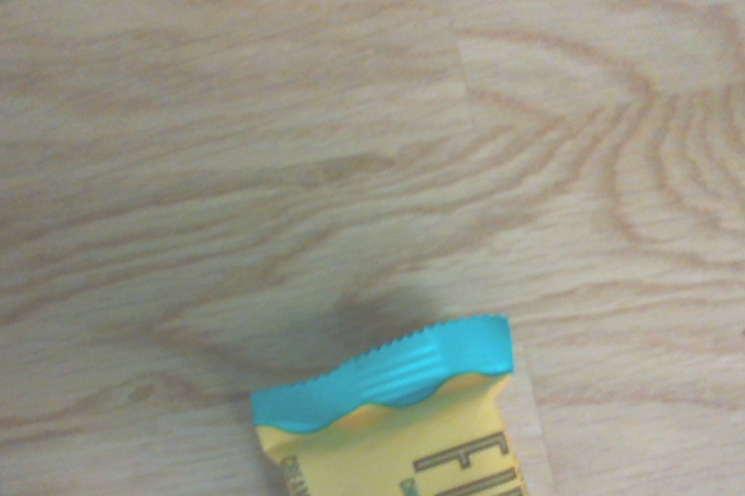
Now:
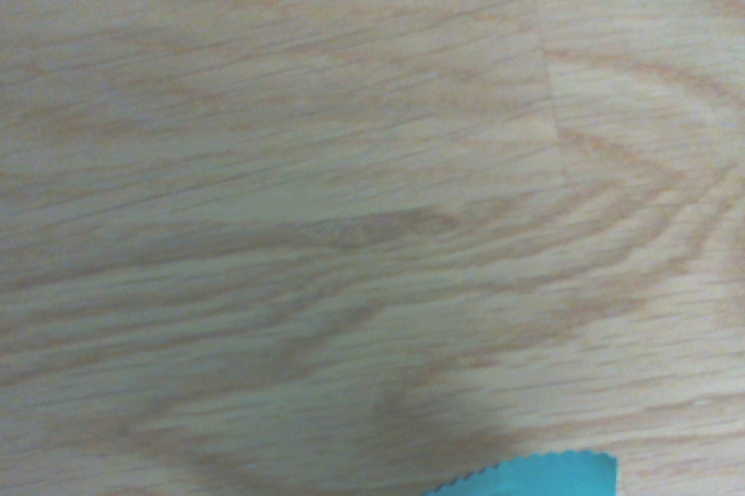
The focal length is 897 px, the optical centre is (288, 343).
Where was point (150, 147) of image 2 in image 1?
[159, 118]
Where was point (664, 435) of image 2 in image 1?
[556, 316]
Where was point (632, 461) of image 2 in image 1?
[531, 336]
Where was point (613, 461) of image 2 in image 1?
[506, 321]
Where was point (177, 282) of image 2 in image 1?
[183, 218]
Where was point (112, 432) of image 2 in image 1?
[140, 330]
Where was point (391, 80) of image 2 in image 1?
[338, 58]
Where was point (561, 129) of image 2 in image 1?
[469, 88]
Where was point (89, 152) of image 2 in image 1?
[114, 123]
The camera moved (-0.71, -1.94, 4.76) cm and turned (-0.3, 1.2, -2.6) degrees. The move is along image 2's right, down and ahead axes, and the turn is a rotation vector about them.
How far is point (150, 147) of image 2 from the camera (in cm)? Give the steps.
In image 1: (159, 118)
Lens distortion: small
With the camera's turn undone = (159, 118) rotated by (0.3, -1.2, 2.6) degrees = (150, 106)
Parallax in y = 106 − 147 = -41 px
Pixels from centre = 106 − 343 = -237 px
Depth = (focal length × move down − pixels from centre × move ahead) ÷ parallax = (897 × (-1.94) − (-237) × 4.76) ÷ (-41) = (-1740.18 − (-1128.12)) ÷ (-41) = -612.06 ÷ (-41) = 14.9 cm
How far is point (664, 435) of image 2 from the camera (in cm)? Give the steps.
In image 1: (556, 316)
Lens distortion: small
With the camera's turn undone = (556, 316) rotated by (0.3, -1.2, 2.6) degrees = (537, 323)
Parallax in x = 537 − 664 = -127 px
Pixels from centre = 537 − 288 = 249 px
Depth = (focal length × move right − pixels from centre × move ahead) ÷ parallax = (897 × (-0.71) − 249 × 4.76) ÷ (-127) = (-636.87 − 1185.24) ÷ (-127) = -1822.11 ÷ (-127) = 14.3 cm
